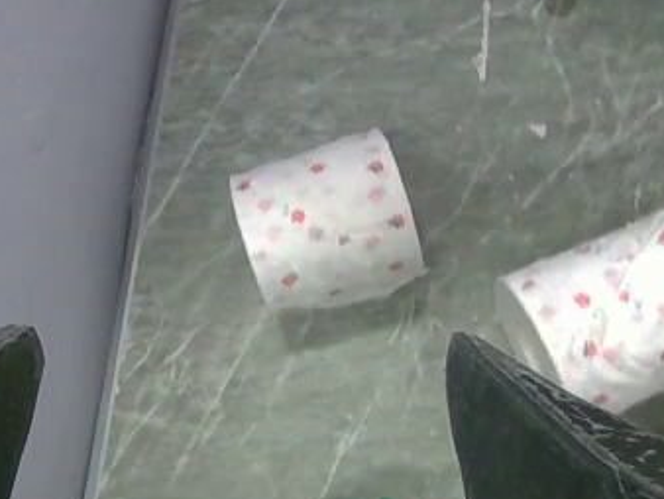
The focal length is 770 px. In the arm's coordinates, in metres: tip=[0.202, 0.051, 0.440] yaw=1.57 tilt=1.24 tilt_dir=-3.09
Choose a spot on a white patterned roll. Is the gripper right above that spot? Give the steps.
White patterned roll: at (629, 319)
Going straight down, the gripper lands at: (374, 490)
Error right in the image: about 0.160 m
Error up in the image: about 0.091 m
Image right, in the arm's axes = (cos(yaw), sin(yaw)) = (cos(1.57), sin(1.57)) = (0.001, 1.000)
Image up, in the arm's axes = (-sin(yaw), cos(yaw)) = (-1.000, 0.001)
Move = error right * image right + error up * image up = 0.160 * (0.001, 1.000) + 0.091 * (-1.000, 0.001) = (-0.091, 0.160) m
Target = tip + move = (0.202, 0.051) + (-0.091, 0.160) = (0.111, 0.211) m
Distance to move = sqrt((-0.091)^2 + 0.160^2) = 0.184 m
Lined up (within 0.02 m)? 0.184 >= 0.02, so no
